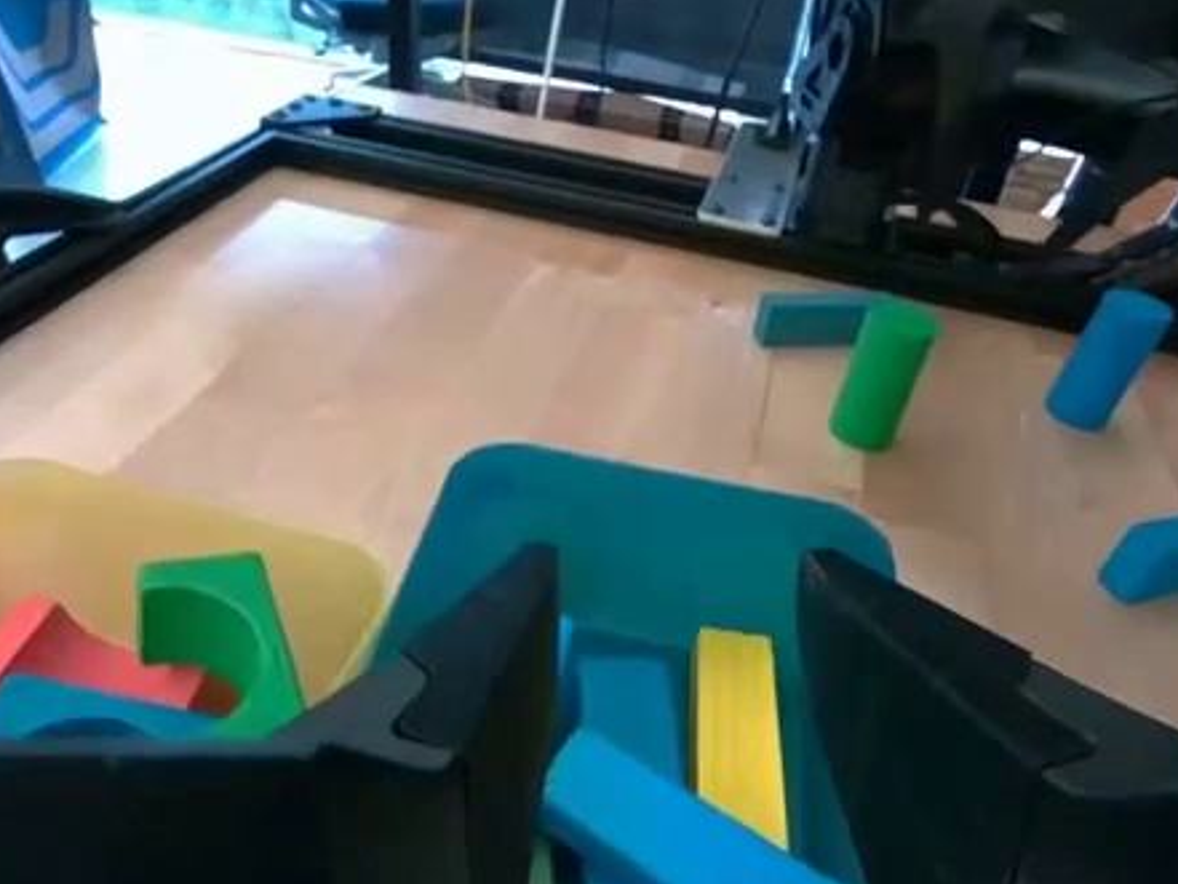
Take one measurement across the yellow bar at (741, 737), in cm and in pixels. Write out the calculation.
Real size ≈ 2.5 cm
Edges: (693, 737), (778, 737)
Size in pixels = 778 - 693 = 85 px
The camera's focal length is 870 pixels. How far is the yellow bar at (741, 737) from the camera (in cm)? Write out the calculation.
Depth = focal length × real size / size in pixels = 870 × 2.5 / 85 = 25.6 cm
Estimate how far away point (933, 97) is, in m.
0.441
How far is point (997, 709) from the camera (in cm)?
6.5
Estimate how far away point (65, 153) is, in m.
2.594
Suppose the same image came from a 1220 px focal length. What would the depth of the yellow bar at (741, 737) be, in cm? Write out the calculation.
Depth = focal length × real size / size in pixels = 1220 × 2.5 / 85 = 35.9 cm
